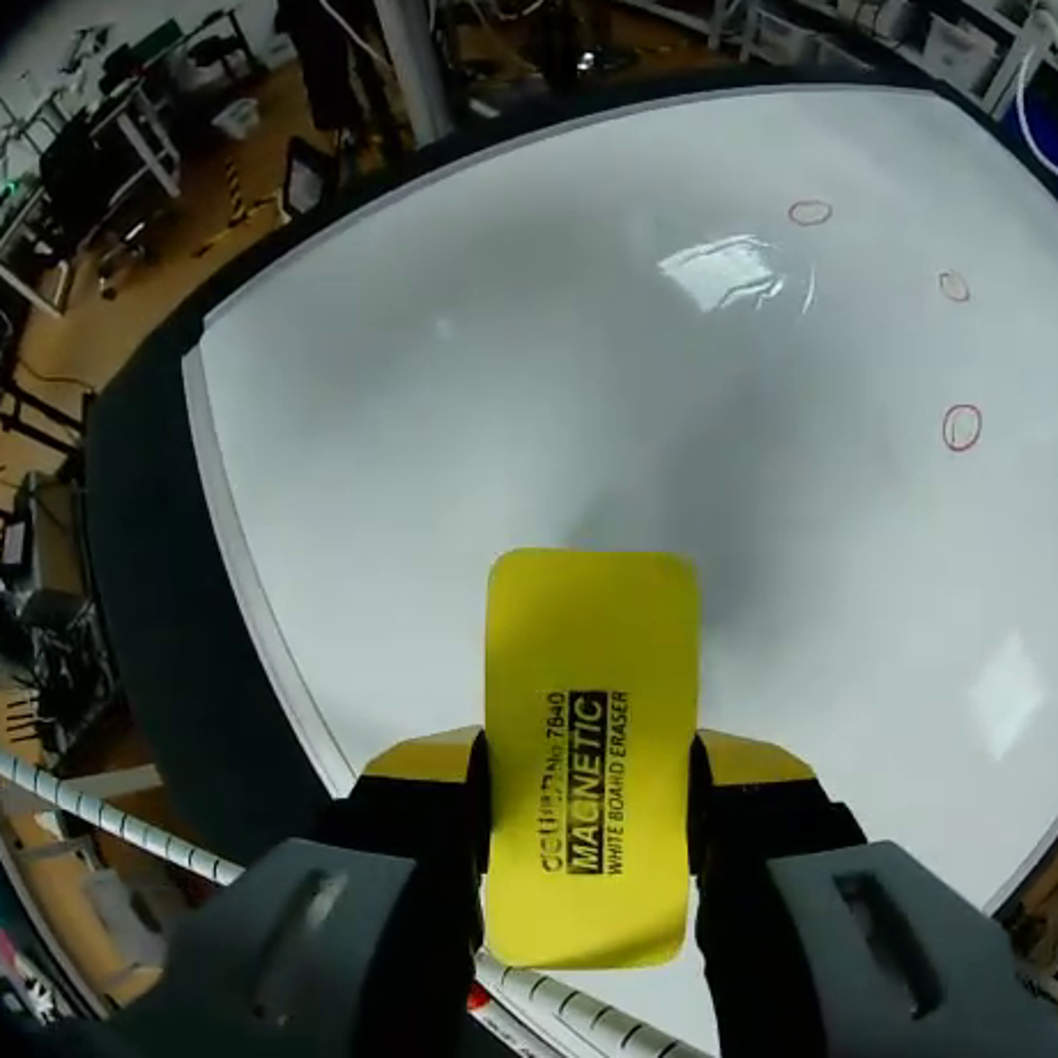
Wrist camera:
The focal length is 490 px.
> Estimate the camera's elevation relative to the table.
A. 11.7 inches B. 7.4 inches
B.
